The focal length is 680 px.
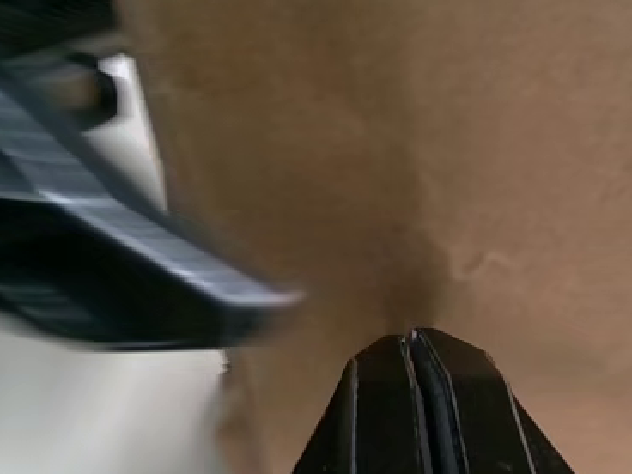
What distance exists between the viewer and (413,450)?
2.52 inches

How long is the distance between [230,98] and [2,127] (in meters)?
0.02

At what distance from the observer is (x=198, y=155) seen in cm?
7.6

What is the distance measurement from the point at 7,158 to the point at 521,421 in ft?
0.19

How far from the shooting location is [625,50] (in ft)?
0.24

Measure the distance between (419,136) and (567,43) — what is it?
1.8cm

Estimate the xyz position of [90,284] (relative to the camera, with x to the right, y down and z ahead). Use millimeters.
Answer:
(-23, 5, 72)

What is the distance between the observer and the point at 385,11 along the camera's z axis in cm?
6.8

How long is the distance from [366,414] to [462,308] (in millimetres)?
28

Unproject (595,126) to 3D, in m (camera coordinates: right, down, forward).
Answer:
(0.032, -0.013, 0.076)

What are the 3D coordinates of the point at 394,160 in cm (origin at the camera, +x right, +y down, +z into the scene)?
(0.9, -0.9, 7.8)

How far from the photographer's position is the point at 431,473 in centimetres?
6.3

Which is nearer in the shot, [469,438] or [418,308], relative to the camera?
[469,438]

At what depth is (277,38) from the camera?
0.07m

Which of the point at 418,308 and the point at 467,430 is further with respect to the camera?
the point at 418,308

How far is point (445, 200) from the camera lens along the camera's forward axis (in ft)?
0.27

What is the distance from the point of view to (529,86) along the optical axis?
7.3 centimetres

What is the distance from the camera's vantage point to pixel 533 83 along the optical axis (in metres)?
0.07
